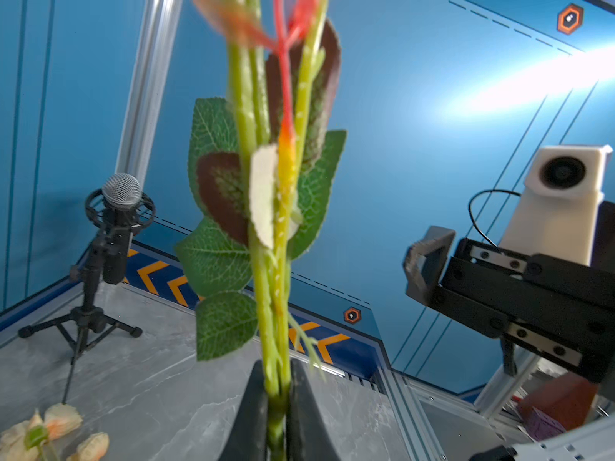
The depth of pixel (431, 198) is 594 millimetres.
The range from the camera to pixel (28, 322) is 381 millimetres.
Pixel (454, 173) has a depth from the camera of 580 millimetres.
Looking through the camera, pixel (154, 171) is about 566 millimetres away.
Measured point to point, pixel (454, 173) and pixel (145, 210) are 617 millimetres apart.
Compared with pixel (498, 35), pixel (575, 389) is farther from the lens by 218 millimetres.
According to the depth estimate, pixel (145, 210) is 421 millimetres from the camera.
